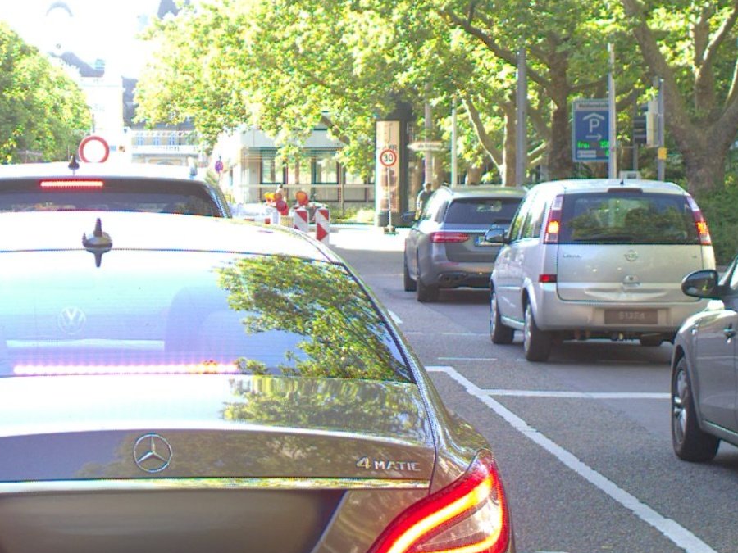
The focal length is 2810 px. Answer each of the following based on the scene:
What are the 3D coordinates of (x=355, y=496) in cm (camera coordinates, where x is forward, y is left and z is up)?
(572, 3, -44)

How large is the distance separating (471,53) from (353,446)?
6569 cm

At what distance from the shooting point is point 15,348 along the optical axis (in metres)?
6.46

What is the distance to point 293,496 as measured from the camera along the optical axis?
5.73m

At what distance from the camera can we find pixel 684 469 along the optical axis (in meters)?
15.6

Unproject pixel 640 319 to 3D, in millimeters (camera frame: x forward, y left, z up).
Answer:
(24116, -2307, -363)

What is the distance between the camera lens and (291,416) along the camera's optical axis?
5.86 meters

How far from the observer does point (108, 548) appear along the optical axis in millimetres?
5691

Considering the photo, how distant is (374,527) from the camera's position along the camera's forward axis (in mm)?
5788

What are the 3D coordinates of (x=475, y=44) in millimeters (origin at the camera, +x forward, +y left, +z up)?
(70586, -2657, 5771)

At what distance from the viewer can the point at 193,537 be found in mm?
5712

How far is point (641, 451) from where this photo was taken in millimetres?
16596

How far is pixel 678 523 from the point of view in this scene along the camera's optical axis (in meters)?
13.0
